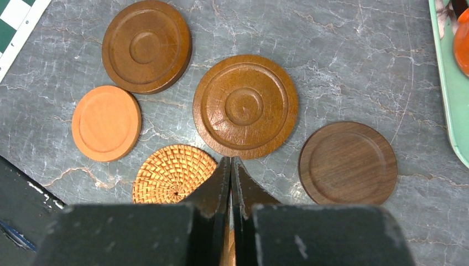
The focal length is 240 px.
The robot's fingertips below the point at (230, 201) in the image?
no
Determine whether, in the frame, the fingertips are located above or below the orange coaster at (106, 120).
below
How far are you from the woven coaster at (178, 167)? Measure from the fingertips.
126 mm
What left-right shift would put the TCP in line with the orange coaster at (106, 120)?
148 mm left
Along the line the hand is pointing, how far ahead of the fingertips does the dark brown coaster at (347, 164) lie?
41 mm
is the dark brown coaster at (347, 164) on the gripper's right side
yes
